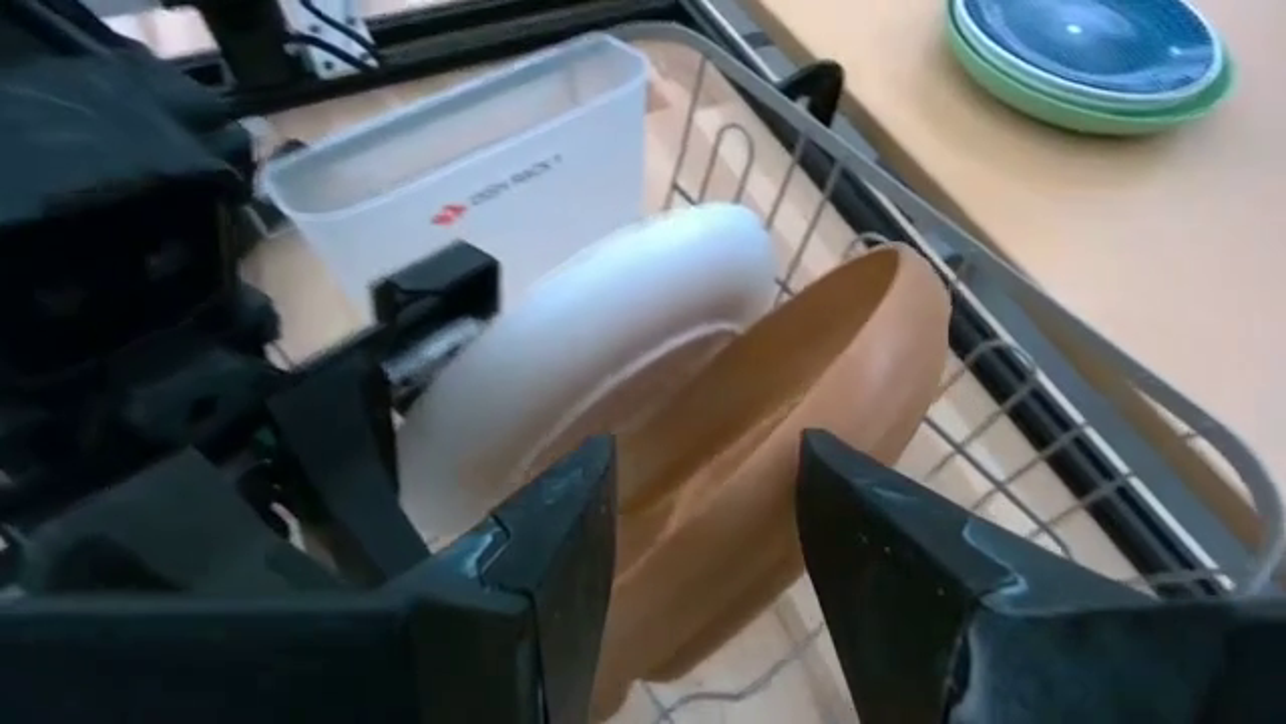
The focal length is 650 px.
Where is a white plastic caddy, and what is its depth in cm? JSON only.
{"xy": [483, 151], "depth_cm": 30.0}
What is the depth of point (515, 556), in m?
0.065
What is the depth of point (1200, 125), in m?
0.580
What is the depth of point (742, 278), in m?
0.243
